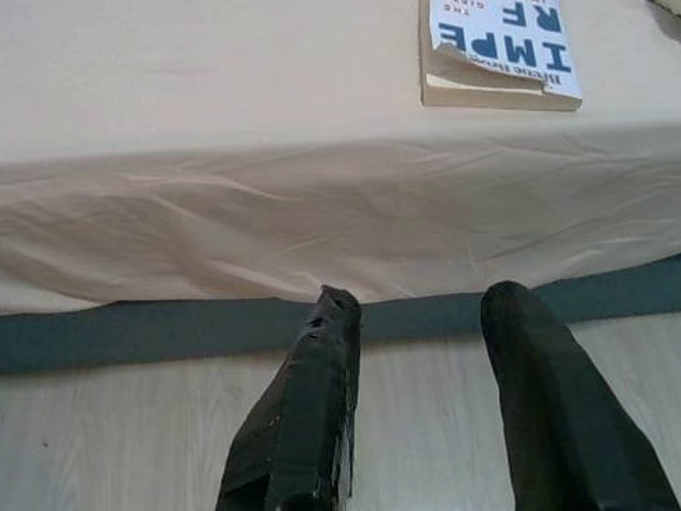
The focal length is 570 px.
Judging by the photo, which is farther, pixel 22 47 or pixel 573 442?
pixel 22 47

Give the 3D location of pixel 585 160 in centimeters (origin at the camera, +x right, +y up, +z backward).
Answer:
(24.2, 9.4, -55.2)

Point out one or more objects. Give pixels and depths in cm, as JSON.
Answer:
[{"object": "book", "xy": [492, 20], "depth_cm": 56.4}]

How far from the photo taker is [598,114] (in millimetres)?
532

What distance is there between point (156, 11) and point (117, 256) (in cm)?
26.1

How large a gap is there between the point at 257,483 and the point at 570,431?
3.7 cm

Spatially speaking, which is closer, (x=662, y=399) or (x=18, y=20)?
(x=18, y=20)

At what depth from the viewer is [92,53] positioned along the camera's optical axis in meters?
0.572

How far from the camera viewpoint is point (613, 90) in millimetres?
542

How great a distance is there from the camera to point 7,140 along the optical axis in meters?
0.517

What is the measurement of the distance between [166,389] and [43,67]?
17.67 inches

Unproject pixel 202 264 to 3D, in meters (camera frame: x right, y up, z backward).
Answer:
(-0.147, -0.010, -0.608)

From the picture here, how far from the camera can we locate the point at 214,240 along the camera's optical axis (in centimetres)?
58.1

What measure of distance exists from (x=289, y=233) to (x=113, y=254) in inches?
7.12

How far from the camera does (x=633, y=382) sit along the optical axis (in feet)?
2.653

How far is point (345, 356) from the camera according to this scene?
83mm

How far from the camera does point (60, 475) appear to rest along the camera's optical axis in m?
0.747

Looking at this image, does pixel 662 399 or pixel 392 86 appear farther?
pixel 662 399
